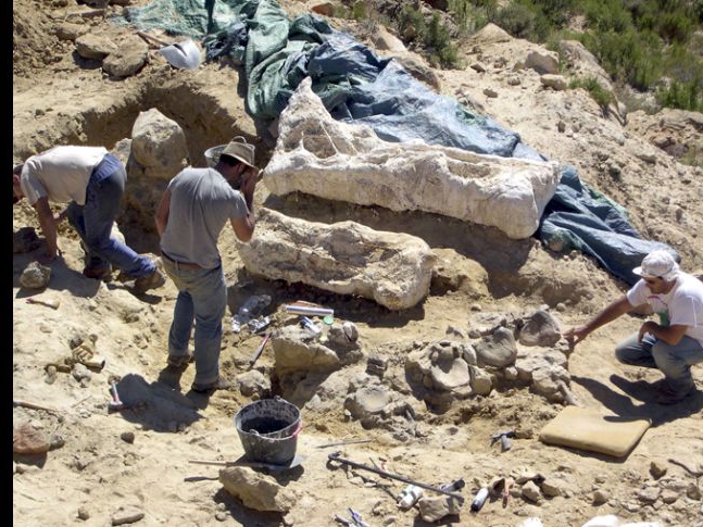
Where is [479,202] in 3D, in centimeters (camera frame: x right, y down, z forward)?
(106, -50, 690)

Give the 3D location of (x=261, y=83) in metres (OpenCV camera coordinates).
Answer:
(-0.94, -1.89, 8.74)

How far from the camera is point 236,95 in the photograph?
8957 millimetres

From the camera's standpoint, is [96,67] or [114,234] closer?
[114,234]

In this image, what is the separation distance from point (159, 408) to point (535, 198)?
352cm

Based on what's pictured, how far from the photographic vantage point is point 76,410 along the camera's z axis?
4.91 metres

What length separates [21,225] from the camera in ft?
23.2

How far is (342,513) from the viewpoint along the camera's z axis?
14.2 feet

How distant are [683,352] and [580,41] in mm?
9077

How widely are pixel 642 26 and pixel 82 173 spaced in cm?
1222

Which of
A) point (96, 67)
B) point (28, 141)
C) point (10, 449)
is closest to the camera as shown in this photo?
point (10, 449)

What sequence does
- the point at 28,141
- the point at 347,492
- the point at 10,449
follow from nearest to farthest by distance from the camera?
the point at 10,449 → the point at 347,492 → the point at 28,141

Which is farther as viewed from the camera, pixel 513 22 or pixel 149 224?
pixel 513 22

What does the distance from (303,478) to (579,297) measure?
316 centimetres

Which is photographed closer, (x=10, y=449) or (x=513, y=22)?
(x=10, y=449)

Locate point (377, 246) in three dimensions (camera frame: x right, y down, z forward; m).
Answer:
(0.20, -0.14, 6.49)

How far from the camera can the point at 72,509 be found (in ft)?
13.6

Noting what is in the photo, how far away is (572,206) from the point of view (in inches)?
292

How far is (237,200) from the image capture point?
5.11 m

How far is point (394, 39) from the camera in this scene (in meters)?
10.8

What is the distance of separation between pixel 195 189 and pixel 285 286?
1.90 m

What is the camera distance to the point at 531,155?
25.6ft

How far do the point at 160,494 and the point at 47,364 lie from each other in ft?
4.32
